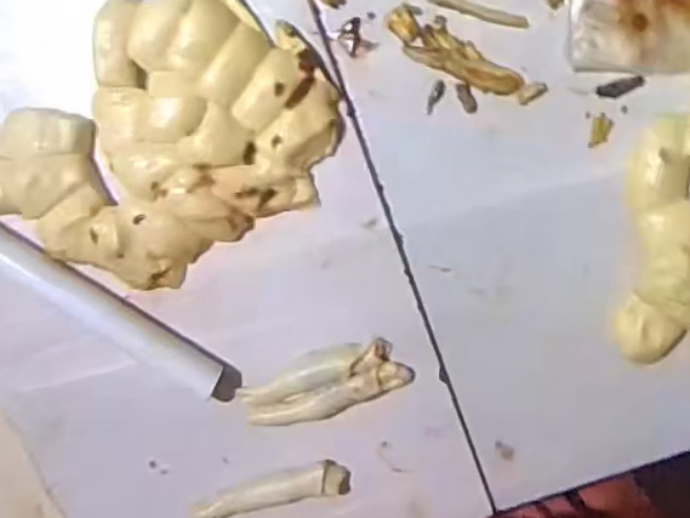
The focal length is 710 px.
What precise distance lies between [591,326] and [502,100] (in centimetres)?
16.7

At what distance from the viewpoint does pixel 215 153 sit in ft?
1.518

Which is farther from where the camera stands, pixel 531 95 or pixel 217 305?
pixel 217 305

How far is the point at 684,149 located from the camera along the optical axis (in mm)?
445

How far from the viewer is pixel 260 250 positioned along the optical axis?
49.1cm

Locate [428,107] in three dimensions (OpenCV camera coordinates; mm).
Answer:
(56, -101, 467)

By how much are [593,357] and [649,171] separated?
0.133m

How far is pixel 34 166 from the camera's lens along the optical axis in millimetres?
476

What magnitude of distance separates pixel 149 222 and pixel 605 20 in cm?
32.4

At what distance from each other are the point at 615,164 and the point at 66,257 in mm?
374

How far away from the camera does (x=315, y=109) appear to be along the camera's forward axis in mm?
453

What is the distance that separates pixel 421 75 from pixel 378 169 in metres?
0.068

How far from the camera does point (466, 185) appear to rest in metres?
0.476

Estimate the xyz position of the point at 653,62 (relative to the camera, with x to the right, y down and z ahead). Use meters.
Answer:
(0.198, -0.126, 0.442)

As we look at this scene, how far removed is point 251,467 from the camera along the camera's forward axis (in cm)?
50.8

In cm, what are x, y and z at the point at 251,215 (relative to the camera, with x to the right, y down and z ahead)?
(-6.2, -2.9, 47.9)

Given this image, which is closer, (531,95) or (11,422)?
(531,95)

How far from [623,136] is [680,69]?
5.5cm

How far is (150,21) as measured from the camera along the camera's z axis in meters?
0.465

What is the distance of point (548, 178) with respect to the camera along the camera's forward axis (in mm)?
471

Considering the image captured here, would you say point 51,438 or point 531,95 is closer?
point 531,95
